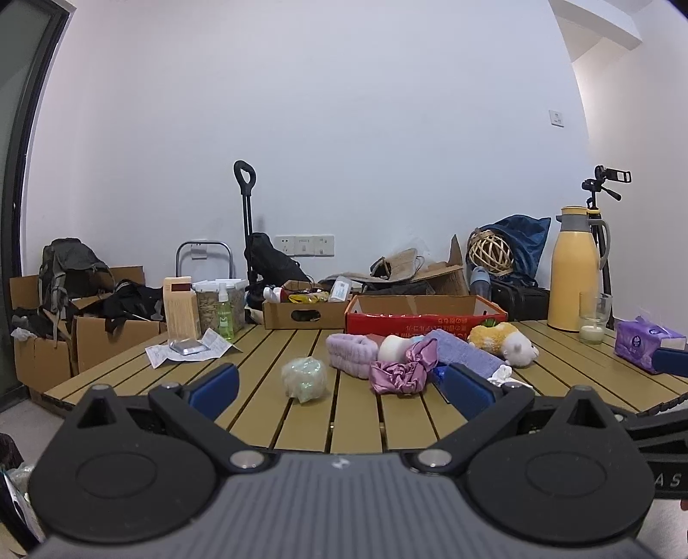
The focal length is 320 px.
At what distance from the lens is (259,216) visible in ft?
4.467

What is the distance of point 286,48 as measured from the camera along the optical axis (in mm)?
1241

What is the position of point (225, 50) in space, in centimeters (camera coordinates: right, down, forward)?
(-60.2, -122.5, 124.5)

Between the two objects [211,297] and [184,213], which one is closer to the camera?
[211,297]

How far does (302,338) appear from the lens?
2.309 ft

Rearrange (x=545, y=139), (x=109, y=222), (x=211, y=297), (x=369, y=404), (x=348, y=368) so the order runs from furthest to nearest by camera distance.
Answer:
(x=109, y=222)
(x=545, y=139)
(x=211, y=297)
(x=348, y=368)
(x=369, y=404)

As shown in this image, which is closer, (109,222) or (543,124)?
(543,124)

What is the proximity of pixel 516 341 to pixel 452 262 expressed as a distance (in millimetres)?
692

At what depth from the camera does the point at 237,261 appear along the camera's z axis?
1.383m

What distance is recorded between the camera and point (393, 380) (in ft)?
1.357

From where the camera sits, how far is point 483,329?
1.801ft

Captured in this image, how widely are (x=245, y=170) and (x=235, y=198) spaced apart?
263 mm

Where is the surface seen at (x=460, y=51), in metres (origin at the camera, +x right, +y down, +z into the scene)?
(0.587, -1.175, 1.202)

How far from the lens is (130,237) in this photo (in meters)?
1.386

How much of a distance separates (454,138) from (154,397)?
1.492 metres

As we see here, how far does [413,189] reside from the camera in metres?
1.313

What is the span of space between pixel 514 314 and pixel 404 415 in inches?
23.51

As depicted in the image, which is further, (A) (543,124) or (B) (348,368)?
(A) (543,124)

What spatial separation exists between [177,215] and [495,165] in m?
1.505

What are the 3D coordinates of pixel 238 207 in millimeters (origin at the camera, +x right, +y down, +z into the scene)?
(-463, -355, 1357)

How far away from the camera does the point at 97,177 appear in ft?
4.398

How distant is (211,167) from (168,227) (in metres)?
0.357

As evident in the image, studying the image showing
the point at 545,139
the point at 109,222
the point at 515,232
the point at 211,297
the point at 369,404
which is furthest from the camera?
the point at 109,222
